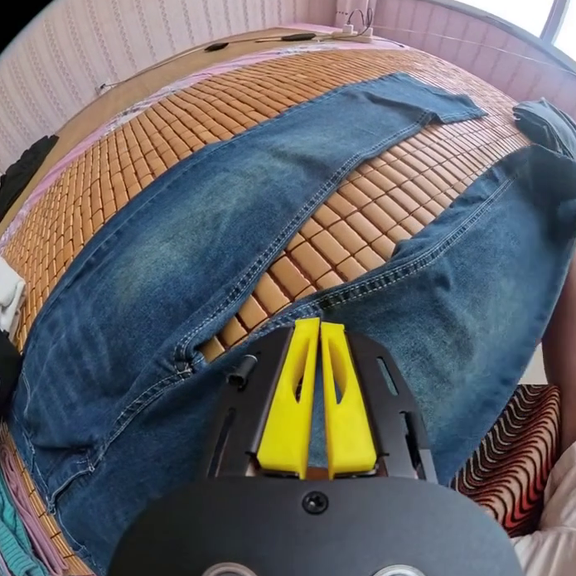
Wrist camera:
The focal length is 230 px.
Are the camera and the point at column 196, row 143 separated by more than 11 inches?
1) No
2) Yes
2

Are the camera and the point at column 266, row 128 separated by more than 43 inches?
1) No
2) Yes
1

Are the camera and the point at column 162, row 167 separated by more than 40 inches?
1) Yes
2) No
2

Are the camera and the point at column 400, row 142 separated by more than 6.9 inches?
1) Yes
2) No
1

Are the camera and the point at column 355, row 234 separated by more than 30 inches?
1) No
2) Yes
1

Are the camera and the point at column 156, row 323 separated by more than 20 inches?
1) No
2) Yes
1

